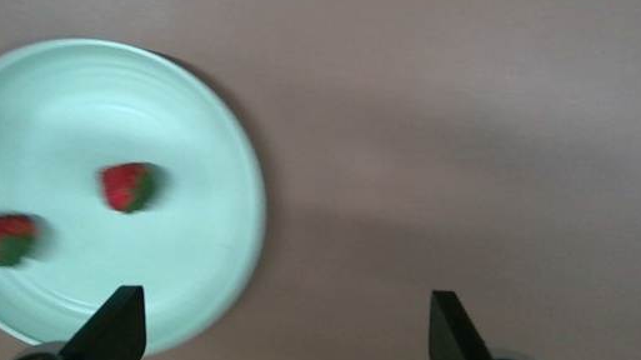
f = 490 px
(1) If the camera were rotated 180 degrees about its viewing axis, would the strawberry located at 128,184 appear to the left of the gripper?
Solution: no
(2) If I add a logo on one half, which half keeps it off the strawberry located at 128,184, right or left?
Solution: right
